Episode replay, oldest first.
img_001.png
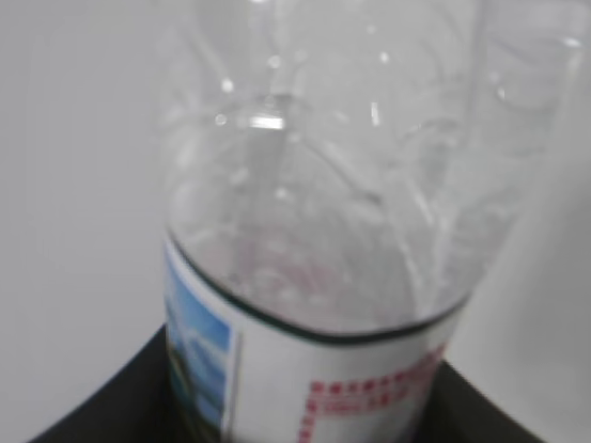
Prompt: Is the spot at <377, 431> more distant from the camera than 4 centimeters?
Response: yes

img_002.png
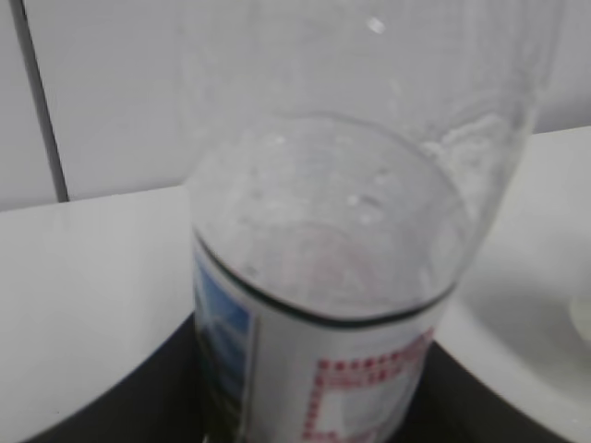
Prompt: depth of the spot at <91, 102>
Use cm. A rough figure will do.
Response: 34

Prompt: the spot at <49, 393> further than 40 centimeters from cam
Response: no

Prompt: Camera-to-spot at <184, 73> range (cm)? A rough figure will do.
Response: 36

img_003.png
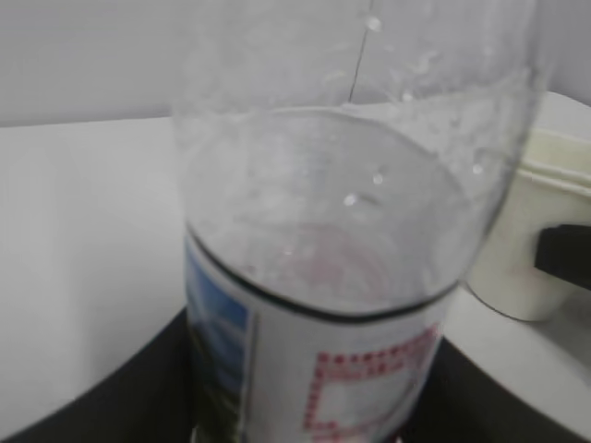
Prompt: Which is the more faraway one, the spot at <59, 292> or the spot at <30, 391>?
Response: spot at <59, 292>

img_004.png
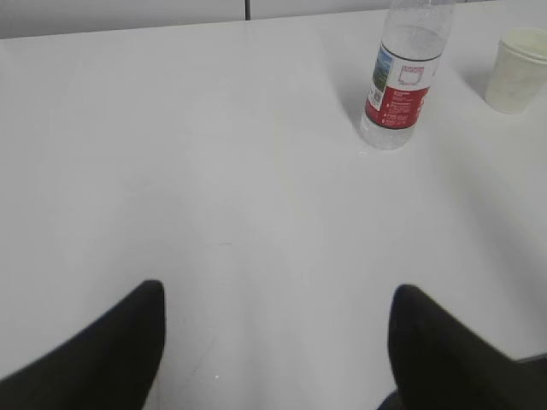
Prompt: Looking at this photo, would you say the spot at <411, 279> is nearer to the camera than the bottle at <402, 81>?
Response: yes

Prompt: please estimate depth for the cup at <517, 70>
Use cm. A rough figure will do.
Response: 49

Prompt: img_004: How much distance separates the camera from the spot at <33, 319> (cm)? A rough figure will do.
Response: 35

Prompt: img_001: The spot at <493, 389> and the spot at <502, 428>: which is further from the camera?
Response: spot at <493, 389>

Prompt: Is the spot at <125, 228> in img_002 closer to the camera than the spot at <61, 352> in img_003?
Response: no

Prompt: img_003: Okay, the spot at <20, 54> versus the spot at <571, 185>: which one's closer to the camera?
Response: spot at <571, 185>

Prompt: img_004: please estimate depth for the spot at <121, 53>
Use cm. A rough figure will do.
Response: 64

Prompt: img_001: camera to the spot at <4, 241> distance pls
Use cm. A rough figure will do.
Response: 30

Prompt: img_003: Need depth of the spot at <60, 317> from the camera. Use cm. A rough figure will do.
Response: 19

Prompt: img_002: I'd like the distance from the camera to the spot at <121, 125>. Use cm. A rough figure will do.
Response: 36

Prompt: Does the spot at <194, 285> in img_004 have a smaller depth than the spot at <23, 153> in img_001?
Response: no

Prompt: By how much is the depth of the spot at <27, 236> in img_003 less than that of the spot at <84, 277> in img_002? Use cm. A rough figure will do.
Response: 6

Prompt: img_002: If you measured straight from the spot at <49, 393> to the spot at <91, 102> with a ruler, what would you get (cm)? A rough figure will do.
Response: 21

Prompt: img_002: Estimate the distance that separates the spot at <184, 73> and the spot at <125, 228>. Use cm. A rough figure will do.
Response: 13

